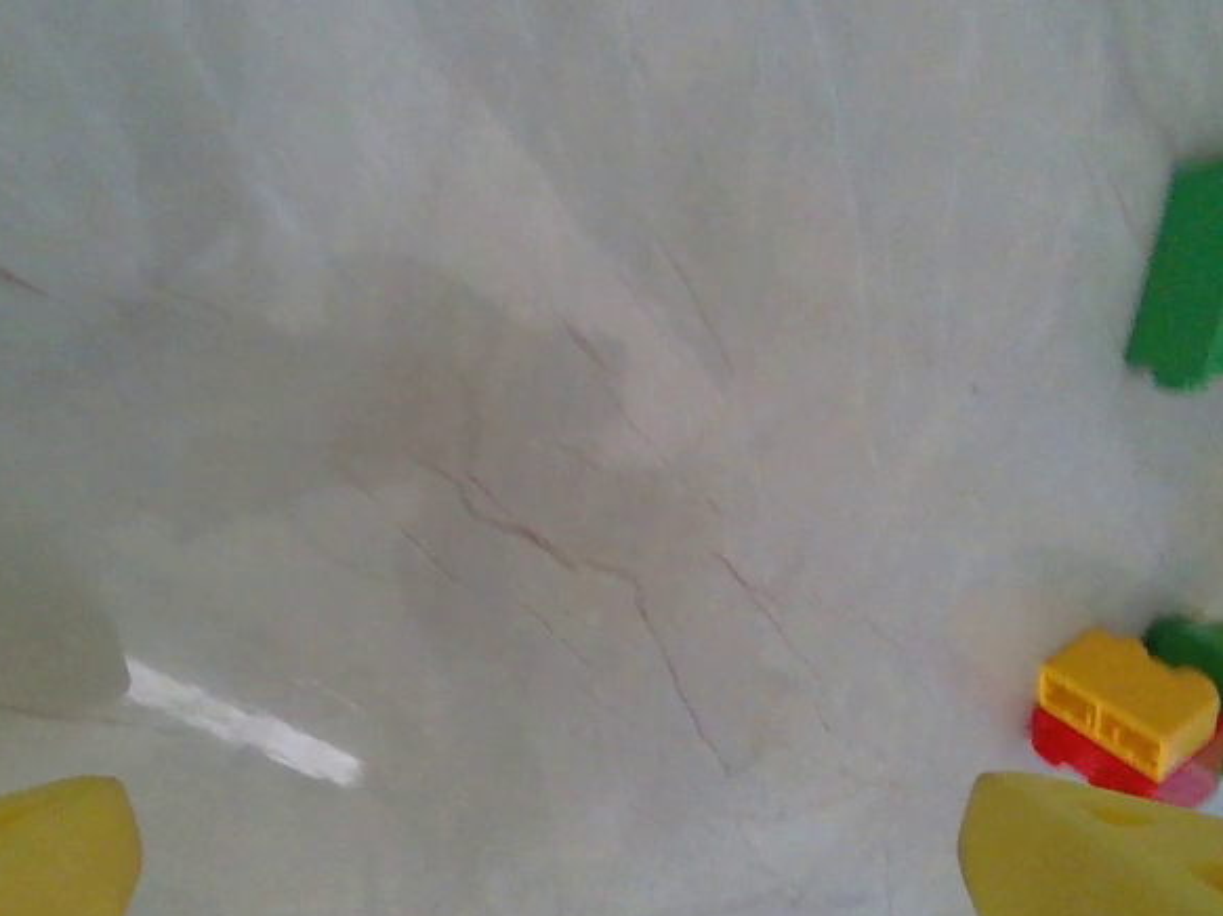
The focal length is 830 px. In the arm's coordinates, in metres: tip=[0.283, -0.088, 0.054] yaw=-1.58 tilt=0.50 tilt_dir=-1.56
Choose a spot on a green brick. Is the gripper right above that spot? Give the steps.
Green brick: pixel (1184, 286)
Going straight down, the gripper lands at: (427, 652)
Error right in the picture ≈ 0.151 m
Error up in the picture ≈ 0.040 m
Picture right, in the arm's axes = (cos(yaw), sin(yaw)) = (cos(-1.58), sin(-1.58)) = (-0.009, -1.000)
Picture up, in the arm's axes = (-sin(yaw), cos(yaw)) = (1.000, -0.009)
Move = error right * picture right + error up * picture up = 0.151 * (-0.009, -1.000) + 0.040 * (1.000, -0.009) = (0.039, -0.151) m
Goal = tip + move = (0.283, -0.088) + (0.039, -0.151) = (0.322, -0.239) m
Distance to move = sqrt(0.039^2 + (-0.151)^2) = 0.156 m
Lined up (within 0.02 m)? 0.156 >= 0.02, so no
